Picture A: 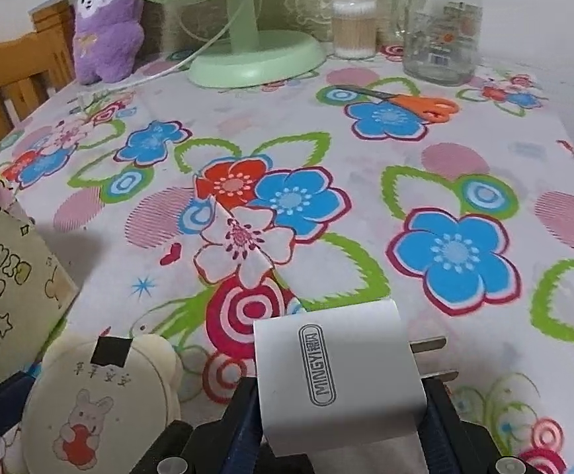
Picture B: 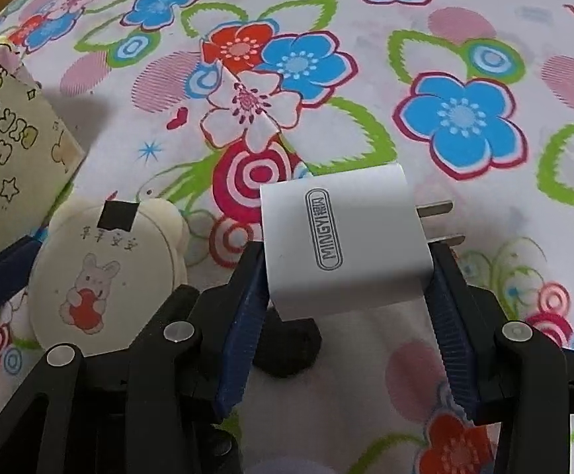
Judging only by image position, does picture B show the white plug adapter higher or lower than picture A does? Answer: higher
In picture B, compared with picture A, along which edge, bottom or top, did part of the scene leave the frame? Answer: top
